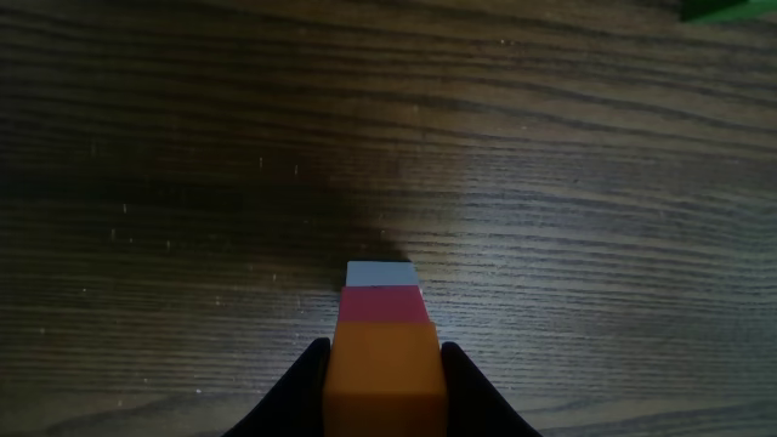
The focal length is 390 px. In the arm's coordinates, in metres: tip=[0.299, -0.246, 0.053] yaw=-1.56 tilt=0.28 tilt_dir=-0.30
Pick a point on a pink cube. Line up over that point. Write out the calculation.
Pink cube: pixel (385, 305)
Going straight down, the gripper lands at: (381, 364)
Error right in the image ≈ 0.003 m
Error up in the image ≈ 0.005 m
Image right, in the arm's axes = (cos(yaw), sin(yaw)) = (cos(-1.56), sin(-1.56)) = (0.011, -1.000)
Image up, in the arm's axes = (-sin(yaw), cos(yaw)) = (1.000, 0.011)
Move = error right · image right + error up · image up = 0.003 · (0.011, -1.000) + 0.005 · (1.000, 0.011) = (0.005, -0.003) m
New position = tip + move = (0.299, -0.246) + (0.005, -0.003) = (0.304, -0.249) m
Distance to move = √(0.005² + (-0.003)²) = 0.006 m
Lined up before moving (within 0.02 m)? 0.006 < 0.02, so yes
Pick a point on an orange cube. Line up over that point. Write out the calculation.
Orange cube: pixel (379, 357)
Going straight down, the gripper lands at: (381, 364)
Error right in the image ≈ -0.001 m
Error up in the image ≈ 0.006 m
Image right, in the arm's axes = (cos(yaw), sin(yaw)) = (cos(-1.56), sin(-1.56)) = (0.011, -1.000)
Image up, in the arm's axes = (-sin(yaw), cos(yaw)) = (1.000, 0.011)
Move = error right · image right + error up · image up = -0.001 · (0.011, -1.000) + 0.006 · (1.000, 0.011) = (0.006, 0.001) m
New position = tip + move = (0.299, -0.246) + (0.006, 0.001) = (0.305, -0.245) m
Distance to move = √(0.006² + 0.001²) = 0.006 m
Lined up before moving (within 0.02 m)? 0.006 < 0.02, so yes
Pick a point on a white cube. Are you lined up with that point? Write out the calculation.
White cube: pixel (379, 273)
Going straight down, the gripper lands at: (381, 364)
Error right in the image ≈ 0.003 m
Error up in the image ≈ 0.006 m
Image right, in the arm's axes = (cos(yaw), sin(yaw)) = (cos(-1.56), sin(-1.56)) = (0.011, -1.000)
Image up, in the arm's axes = (-sin(yaw), cos(yaw)) = (1.000, 0.011)
Move = error right · image right + error up · image up = 0.003 · (0.011, -1.000) + 0.006 · (1.000, 0.011) = (0.006, -0.003) m
New position = tip + move = (0.299, -0.246) + (0.006, -0.003) = (0.305, -0.249) m
Distance to move = √(0.006² + (-0.003)²) = 0.007 m
Lined up (within 0.02 m)? 0.007 < 0.02, so yes
